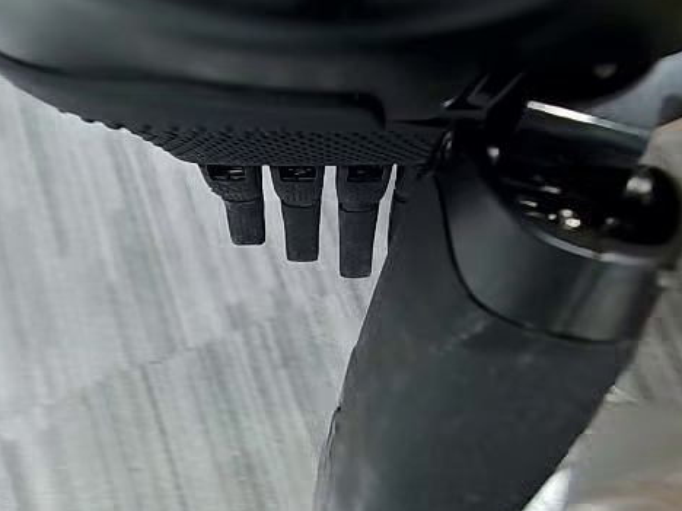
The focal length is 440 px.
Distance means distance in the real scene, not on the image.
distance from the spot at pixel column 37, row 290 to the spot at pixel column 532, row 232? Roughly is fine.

80 centimetres

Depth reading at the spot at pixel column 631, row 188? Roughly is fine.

6 centimetres

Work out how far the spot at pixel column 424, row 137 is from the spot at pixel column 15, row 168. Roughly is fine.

84 centimetres

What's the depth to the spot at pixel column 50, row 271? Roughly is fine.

68 centimetres

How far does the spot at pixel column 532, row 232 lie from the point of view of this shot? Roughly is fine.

5 centimetres

